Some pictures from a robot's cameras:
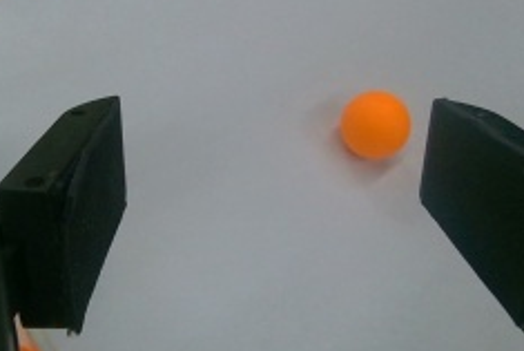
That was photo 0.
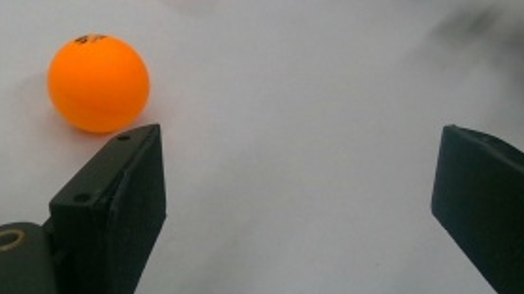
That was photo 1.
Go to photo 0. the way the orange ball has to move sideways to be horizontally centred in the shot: left.
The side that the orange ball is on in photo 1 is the left.
